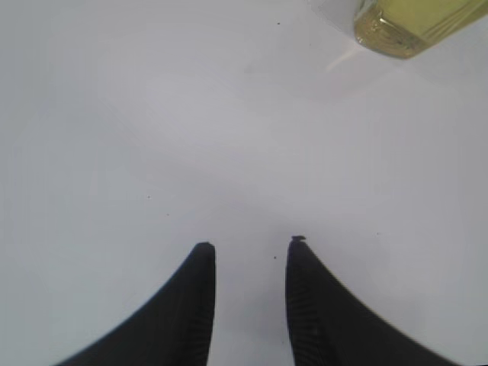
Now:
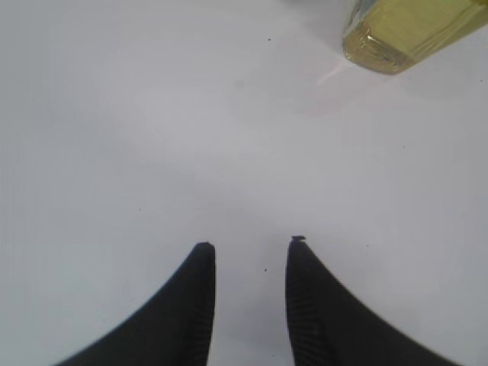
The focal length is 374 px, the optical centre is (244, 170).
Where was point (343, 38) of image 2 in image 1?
[354, 21]
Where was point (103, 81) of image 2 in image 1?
[112, 67]
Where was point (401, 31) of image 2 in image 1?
[414, 13]
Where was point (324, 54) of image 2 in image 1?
[335, 38]
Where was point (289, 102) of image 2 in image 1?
[299, 88]
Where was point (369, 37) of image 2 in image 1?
[381, 20]
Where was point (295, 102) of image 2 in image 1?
[305, 88]
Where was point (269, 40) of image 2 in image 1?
[279, 24]
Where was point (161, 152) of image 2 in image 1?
[170, 139]
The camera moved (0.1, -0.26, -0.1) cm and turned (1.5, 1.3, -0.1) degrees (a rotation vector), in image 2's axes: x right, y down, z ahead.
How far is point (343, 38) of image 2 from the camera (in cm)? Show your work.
Same point in image 1: (354, 21)
Lens distortion: small
Without the rotation = (354, 21) rotated by (-1.5, -1.3, 0.1) degrees = (344, 33)
Disparity in y = 33 − 38 = -5 px, too small to triangulate
Depth by eye ≈ 30.6 cm
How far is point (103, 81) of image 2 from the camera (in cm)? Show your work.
Same point in image 1: (112, 67)
Lens distortion: small
Without the rotation = (112, 67) rotated by (-1.5, -1.3, 0.1) degrees = (103, 76)
Disparity in y = 76 − 81 = -5 px, too small to triangulate
Depth by eye ≈ 30.5 cm
